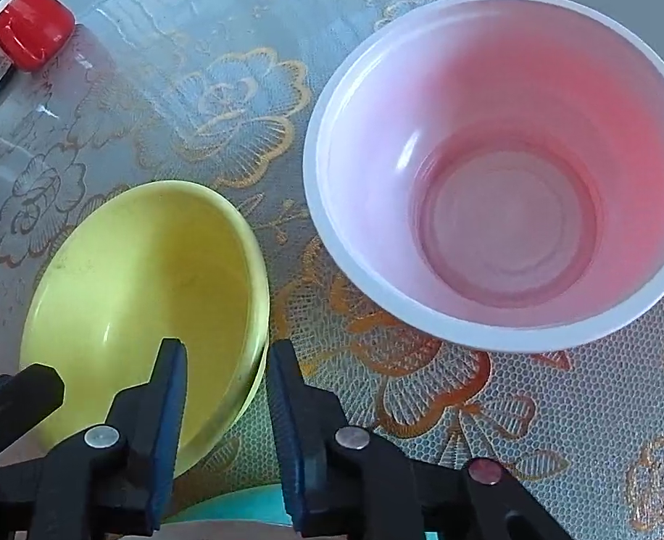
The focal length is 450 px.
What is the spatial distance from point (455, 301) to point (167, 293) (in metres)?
0.115

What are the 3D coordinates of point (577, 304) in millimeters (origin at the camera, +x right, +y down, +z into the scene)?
(82, 13, 132)

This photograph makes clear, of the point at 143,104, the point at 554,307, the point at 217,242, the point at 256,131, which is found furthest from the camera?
the point at 143,104

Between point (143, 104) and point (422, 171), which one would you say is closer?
point (422, 171)

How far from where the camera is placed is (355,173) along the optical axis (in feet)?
0.419

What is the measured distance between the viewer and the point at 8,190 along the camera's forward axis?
0.967ft

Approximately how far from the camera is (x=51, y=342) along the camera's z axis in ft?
0.522

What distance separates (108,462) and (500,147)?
15.9cm

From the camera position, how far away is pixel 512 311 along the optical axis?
0.138 meters

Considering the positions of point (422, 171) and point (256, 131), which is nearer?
point (422, 171)

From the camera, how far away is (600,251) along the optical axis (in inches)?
5.30

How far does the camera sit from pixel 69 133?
288 millimetres

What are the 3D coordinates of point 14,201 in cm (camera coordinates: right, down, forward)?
(-24.7, -5.2, 28.3)

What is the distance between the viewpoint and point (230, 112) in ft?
0.737

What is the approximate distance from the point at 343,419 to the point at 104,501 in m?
0.051

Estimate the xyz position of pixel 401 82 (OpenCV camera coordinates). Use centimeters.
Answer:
(2.5, -5.9, 13.5)

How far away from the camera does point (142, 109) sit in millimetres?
260

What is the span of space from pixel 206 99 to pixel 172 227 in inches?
4.27

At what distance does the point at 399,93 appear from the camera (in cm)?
13.7

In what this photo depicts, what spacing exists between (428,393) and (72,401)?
13.6cm

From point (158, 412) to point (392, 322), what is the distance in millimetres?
89

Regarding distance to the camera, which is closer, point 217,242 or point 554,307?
point 554,307

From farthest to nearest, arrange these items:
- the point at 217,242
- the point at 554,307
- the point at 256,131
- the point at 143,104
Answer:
the point at 143,104, the point at 256,131, the point at 217,242, the point at 554,307
